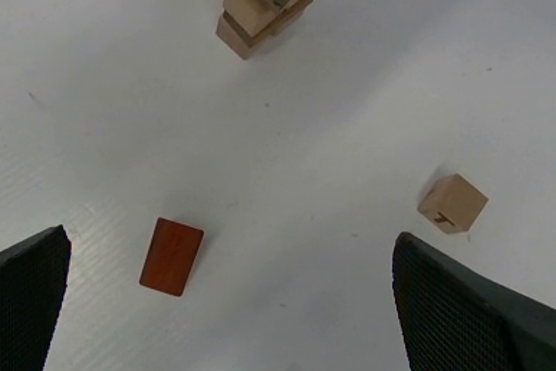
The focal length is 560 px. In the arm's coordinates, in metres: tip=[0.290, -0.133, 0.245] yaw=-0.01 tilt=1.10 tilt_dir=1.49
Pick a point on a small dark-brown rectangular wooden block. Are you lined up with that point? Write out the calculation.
Small dark-brown rectangular wooden block: pixel (175, 242)
Spot straight below the gripper: (192, 273)
Offset right in the image ≈ -0.011 m
Offset up in the image ≈ 0.019 m
Image right, in the arm's axes = (cos(yaw), sin(yaw)) = (cos(-0.01), sin(-0.01)) = (1.000, -0.010)
Image up, in the arm's axes = (-sin(yaw), cos(yaw)) = (0.010, 1.000)
Move = offset right * image right + offset up * image up = -0.011 * (1.000, -0.010) + 0.019 * (0.010, 1.000) = (-0.011, 0.019) m
New position = tip + move = (0.290, -0.133) + (-0.011, 0.019) = (0.279, -0.114) m
Length of the move = sqrt((-0.011)^2 + 0.019^2) = 0.022 m
Lined up (within 0.02 m)? 0.022 >= 0.02, so no
